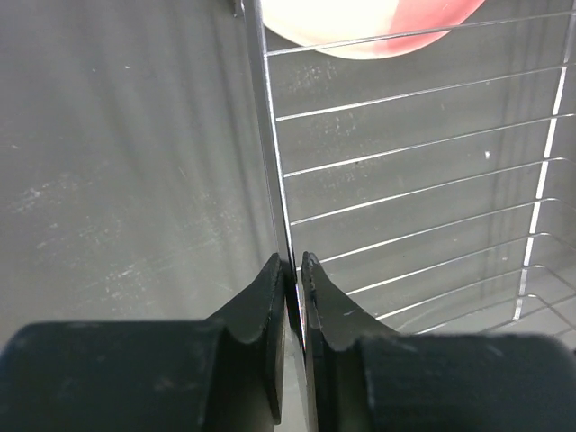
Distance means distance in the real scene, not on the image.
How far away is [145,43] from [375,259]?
0.197m

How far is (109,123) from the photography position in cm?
17.3

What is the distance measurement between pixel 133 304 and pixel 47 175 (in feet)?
0.290

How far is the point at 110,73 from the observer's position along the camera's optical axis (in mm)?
165

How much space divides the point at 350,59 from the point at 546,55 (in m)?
0.147

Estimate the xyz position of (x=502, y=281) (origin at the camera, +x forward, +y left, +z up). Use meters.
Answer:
(0.316, -0.190, -0.059)

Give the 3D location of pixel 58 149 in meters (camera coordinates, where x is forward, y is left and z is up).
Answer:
(0.170, 0.115, 0.033)

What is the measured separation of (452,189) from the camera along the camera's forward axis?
0.841 ft

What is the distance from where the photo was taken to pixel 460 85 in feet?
0.734

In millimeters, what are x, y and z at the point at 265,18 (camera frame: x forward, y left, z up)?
(170, 13, 97)

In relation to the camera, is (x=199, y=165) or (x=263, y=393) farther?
(x=199, y=165)

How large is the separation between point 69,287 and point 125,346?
0.659 feet

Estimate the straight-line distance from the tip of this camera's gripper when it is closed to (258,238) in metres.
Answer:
0.077

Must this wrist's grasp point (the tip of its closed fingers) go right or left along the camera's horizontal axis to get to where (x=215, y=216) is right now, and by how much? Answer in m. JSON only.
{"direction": "left", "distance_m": 0.047}

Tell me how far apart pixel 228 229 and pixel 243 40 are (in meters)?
0.105

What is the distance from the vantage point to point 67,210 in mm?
182

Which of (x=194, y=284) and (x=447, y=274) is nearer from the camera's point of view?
(x=194, y=284)

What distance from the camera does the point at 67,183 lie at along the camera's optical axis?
177 millimetres

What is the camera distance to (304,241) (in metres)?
0.234

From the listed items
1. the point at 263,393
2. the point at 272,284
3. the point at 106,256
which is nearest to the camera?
the point at 263,393

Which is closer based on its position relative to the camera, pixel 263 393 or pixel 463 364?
pixel 463 364

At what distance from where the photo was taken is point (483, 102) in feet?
0.772

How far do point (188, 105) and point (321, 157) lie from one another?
82 millimetres

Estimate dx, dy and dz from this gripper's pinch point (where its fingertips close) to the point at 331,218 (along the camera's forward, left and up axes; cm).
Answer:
(8.5, -2.5, 1.8)

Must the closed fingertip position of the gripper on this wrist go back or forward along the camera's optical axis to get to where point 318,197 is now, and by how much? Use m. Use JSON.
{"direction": "forward", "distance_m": 0.076}

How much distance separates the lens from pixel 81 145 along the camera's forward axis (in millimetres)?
173

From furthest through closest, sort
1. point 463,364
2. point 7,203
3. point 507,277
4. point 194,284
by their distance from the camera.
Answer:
point 507,277 > point 194,284 > point 7,203 > point 463,364
